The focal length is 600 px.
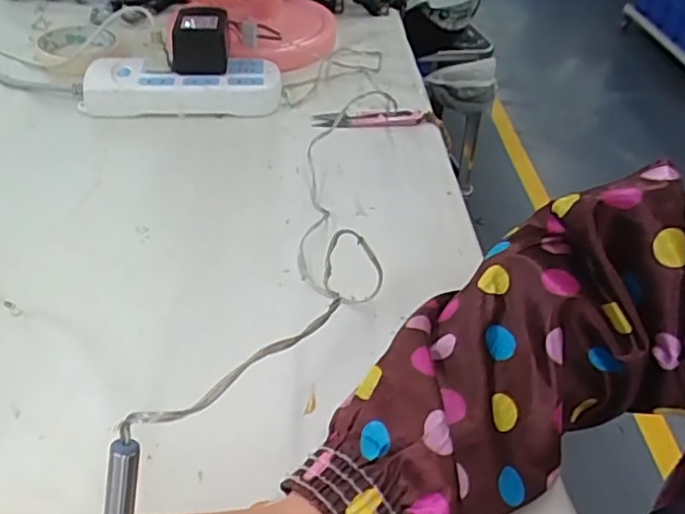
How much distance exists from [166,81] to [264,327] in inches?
12.08

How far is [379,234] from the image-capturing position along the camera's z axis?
17.61 inches

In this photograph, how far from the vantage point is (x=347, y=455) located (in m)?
0.254

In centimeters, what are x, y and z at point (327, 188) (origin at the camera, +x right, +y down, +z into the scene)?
(-1.3, -5.6, 49.3)

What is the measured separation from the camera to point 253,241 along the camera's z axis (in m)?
0.443

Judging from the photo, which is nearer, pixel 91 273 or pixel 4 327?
pixel 4 327

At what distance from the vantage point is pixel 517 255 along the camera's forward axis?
0.314 m

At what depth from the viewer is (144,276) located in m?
0.403

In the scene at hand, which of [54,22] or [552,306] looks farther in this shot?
[54,22]

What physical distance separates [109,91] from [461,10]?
102.8 centimetres

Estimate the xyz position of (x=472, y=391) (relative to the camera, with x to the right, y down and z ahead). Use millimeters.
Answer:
(58, 61, 277)

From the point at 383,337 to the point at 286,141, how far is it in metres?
0.243

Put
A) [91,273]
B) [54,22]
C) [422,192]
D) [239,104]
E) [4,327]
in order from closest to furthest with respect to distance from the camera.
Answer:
[4,327] < [91,273] < [422,192] < [239,104] < [54,22]

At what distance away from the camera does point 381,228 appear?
45.7cm

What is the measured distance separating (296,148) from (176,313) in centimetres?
21.7

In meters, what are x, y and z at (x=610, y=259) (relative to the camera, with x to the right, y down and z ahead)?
(0.125, 0.001, 0.294)

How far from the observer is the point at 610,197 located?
0.965ft

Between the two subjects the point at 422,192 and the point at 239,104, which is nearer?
the point at 422,192

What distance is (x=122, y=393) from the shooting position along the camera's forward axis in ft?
1.085

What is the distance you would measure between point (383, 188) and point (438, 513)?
306mm

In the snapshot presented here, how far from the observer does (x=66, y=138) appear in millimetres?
528

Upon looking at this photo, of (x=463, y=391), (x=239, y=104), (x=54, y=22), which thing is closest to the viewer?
(x=463, y=391)

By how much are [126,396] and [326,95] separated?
1.282 feet
